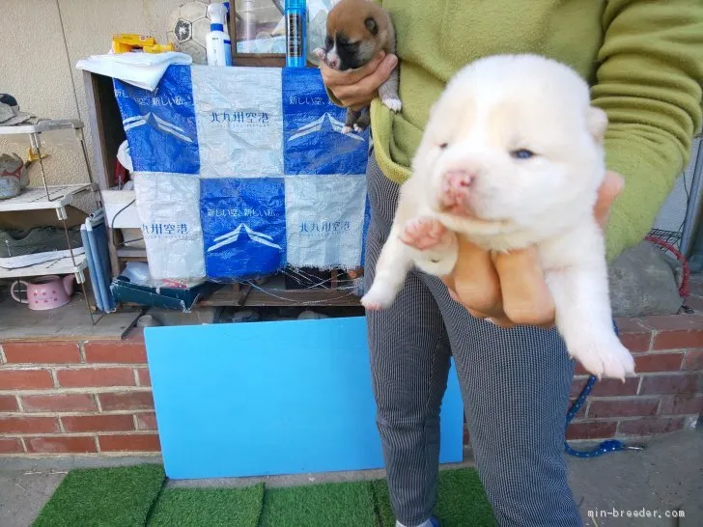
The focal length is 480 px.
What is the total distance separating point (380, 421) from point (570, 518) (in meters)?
0.56

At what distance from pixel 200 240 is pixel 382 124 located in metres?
1.37

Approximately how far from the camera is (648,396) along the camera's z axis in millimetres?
2236

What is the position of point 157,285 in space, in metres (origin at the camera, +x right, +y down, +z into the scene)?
(-0.92, 0.10, 2.25)

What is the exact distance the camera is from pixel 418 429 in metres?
1.41

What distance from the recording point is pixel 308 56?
2178mm

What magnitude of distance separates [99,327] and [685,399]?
8.98 ft

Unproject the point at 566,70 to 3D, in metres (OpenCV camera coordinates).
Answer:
(0.33, -0.29, 0.72)

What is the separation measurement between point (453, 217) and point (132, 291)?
1921 mm

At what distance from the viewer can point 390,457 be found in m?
1.45

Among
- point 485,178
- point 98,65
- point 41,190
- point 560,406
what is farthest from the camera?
point 41,190

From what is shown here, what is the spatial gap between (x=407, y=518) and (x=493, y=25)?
4.67ft

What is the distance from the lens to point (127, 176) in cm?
234

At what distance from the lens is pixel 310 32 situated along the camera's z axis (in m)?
2.18

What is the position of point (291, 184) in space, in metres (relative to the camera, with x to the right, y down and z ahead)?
(-0.28, -0.36, 2.17)

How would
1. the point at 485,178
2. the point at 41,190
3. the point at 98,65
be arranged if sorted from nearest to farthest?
the point at 485,178
the point at 98,65
the point at 41,190

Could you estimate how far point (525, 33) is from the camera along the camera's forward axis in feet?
2.97

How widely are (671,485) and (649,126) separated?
198 cm

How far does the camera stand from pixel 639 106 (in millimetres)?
833

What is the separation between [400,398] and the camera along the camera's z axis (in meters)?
1.37

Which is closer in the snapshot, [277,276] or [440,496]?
[440,496]

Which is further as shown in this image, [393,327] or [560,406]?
[393,327]

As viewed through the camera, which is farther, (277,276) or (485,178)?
(277,276)
